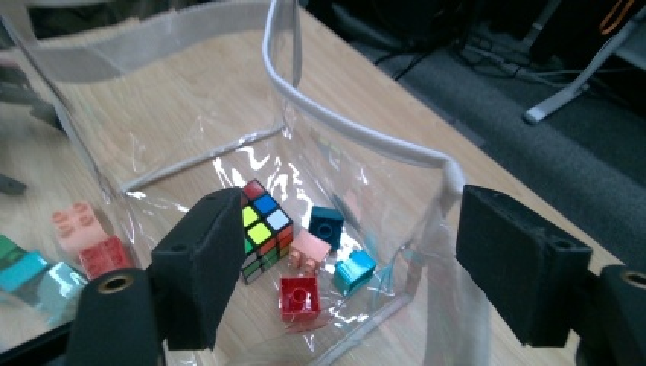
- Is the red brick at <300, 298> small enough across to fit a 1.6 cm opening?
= nope
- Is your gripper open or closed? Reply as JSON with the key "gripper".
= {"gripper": "open"}
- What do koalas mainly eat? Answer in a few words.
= Eucalyptus leaves
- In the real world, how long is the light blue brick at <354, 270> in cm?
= 3.9
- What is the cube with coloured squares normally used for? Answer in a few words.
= Solving as a puzzle
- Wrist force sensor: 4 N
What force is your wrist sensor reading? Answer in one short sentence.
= My wrist force sensor reads 4 N.
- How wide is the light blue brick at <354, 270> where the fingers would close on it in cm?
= 2.6
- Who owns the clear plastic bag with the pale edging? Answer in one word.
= Unknown
